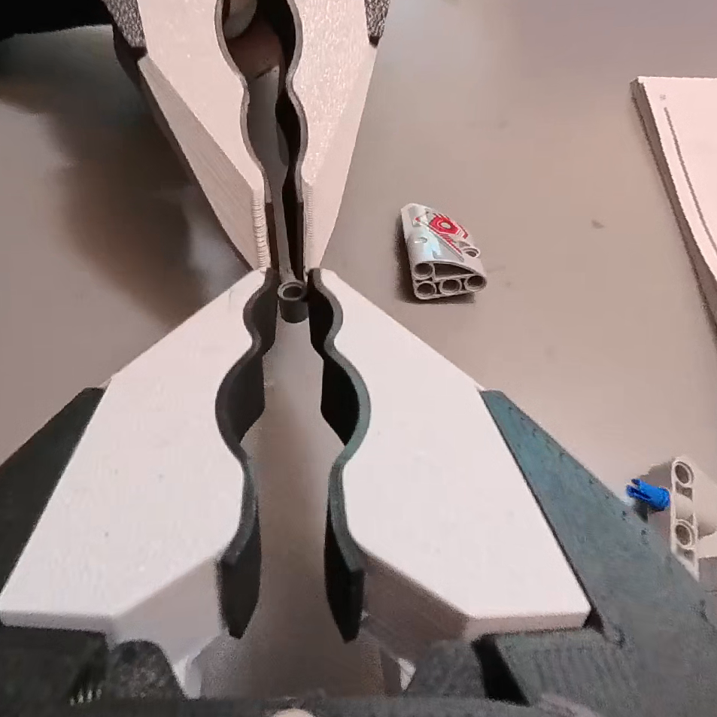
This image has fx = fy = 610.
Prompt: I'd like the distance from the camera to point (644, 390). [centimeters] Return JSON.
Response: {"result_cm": 19.4}

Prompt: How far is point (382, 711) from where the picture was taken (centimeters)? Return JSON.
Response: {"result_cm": 5.4}

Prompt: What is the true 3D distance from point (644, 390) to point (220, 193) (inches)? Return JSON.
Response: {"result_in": 5.4}

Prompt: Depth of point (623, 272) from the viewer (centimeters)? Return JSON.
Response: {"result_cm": 21.6}

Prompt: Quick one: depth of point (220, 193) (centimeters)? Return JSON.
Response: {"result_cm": 14.8}

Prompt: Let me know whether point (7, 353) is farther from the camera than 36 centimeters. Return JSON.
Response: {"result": false}

